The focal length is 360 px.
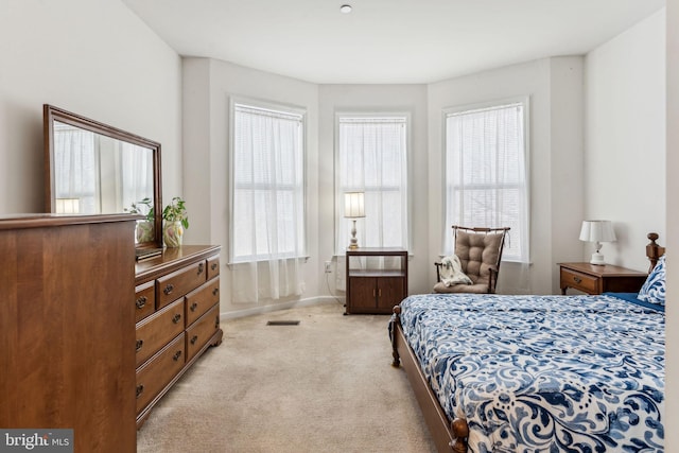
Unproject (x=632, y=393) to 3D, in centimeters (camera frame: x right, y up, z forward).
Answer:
(104, -59, 129)

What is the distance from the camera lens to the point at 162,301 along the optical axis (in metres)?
2.22

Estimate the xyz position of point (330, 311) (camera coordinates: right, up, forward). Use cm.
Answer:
(-11, -104, 444)

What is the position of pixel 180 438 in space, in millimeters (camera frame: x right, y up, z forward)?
(-846, -1131, 1931)

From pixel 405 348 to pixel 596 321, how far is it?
3.71 feet

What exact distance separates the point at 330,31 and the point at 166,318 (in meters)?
2.82

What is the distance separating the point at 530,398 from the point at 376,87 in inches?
166

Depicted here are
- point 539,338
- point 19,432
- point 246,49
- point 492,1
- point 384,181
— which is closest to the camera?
point 19,432

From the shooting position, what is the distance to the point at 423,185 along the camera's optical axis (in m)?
4.71

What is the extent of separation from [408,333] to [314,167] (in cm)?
280

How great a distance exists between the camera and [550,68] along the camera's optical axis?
397 centimetres

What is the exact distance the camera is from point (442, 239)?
463 centimetres

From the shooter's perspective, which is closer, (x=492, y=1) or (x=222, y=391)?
(x=222, y=391)

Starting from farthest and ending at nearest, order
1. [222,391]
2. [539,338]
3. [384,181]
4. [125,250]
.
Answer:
[384,181]
[222,391]
[539,338]
[125,250]

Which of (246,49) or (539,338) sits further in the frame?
(246,49)

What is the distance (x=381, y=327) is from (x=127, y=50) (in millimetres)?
3434

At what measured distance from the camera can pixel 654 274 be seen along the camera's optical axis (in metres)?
2.52

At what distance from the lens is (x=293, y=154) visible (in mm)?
4500

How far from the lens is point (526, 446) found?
1.24 metres

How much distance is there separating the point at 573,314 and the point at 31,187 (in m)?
3.31

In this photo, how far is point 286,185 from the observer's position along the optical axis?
445 cm

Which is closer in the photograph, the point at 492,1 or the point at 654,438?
the point at 654,438

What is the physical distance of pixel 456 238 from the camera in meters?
4.34
